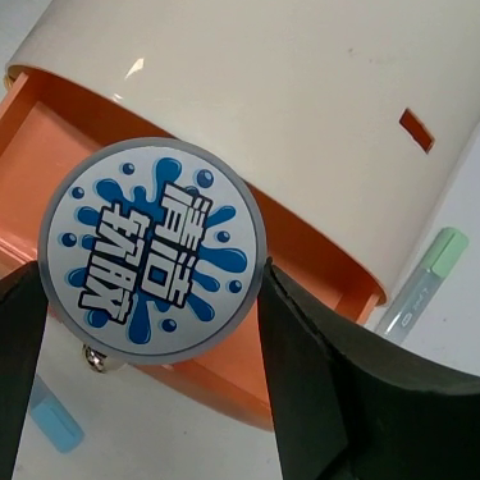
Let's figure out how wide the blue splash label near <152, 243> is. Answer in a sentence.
That'd be about 6.3 cm.
